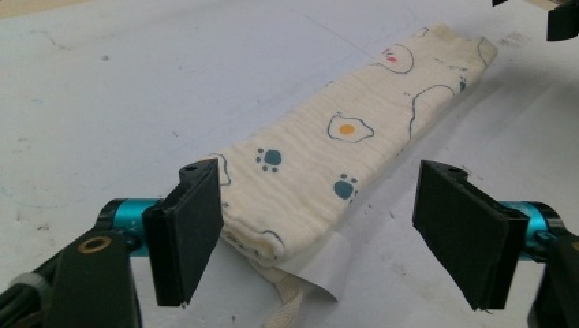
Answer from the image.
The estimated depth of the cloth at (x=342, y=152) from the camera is 170 millimetres.
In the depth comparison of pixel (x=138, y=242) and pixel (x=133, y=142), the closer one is pixel (x=138, y=242).
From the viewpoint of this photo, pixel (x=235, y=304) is 137 millimetres away.
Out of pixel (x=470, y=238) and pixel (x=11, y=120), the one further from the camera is pixel (x=11, y=120).
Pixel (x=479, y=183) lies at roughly 201 millimetres from the camera.
